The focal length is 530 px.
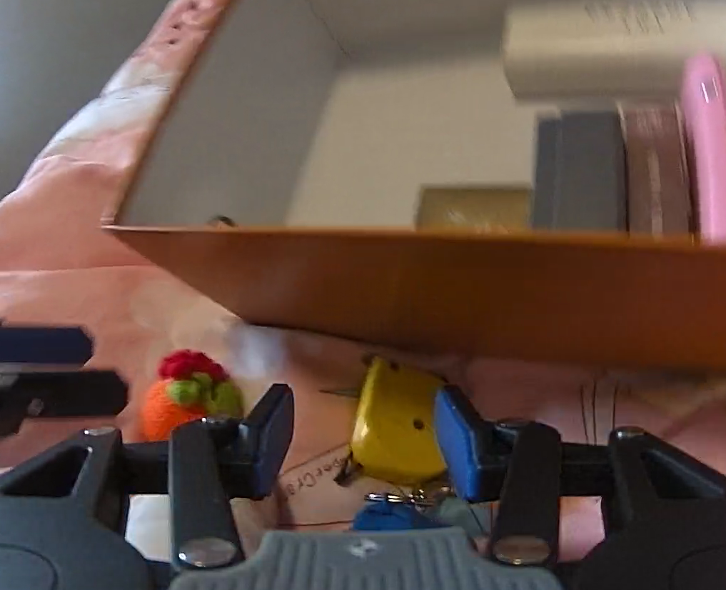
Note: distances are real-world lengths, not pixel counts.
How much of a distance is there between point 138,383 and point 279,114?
0.184m

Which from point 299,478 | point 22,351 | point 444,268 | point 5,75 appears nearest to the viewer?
point 444,268

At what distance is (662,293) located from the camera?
138mm

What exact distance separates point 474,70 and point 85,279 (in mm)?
285

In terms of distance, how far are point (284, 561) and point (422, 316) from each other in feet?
0.504

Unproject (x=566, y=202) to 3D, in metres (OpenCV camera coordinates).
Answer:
(0.067, -0.030, 0.166)

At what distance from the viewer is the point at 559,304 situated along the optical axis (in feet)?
0.539

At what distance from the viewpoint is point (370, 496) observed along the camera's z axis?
0.206 meters

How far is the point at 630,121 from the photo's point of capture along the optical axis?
0.587 feet

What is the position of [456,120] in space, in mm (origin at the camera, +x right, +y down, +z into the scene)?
(54, -100, 293)

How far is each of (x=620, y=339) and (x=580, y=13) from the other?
18.6 cm

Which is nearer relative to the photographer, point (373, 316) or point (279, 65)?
point (373, 316)

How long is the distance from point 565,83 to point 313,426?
210 mm

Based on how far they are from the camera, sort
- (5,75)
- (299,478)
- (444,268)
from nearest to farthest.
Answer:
(444,268) → (299,478) → (5,75)

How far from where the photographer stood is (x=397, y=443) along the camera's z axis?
0.665ft

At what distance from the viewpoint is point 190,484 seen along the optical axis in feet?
0.249

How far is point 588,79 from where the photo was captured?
0.785 feet

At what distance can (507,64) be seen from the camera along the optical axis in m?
0.260

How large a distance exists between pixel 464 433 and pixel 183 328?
256 mm

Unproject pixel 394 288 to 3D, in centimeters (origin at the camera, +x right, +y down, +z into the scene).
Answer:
(1.1, -0.2, 18.7)

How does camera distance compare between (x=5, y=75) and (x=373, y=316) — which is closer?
(x=373, y=316)

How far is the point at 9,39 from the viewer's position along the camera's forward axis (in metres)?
1.043

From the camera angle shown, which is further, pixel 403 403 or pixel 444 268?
pixel 403 403
